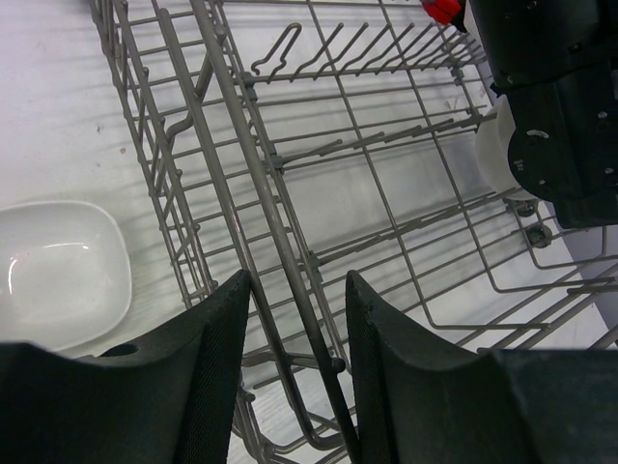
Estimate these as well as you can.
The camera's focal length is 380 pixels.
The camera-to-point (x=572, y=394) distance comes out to three centimetres.
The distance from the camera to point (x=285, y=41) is forty-three centimetres.
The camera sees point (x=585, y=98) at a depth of sixteen centimetres.
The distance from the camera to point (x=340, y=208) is forty-one centimetres.
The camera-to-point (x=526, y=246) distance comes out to fifty-one centimetres.
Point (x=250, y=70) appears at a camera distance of forty centimetres.
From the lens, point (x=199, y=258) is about nineteen centimetres away.
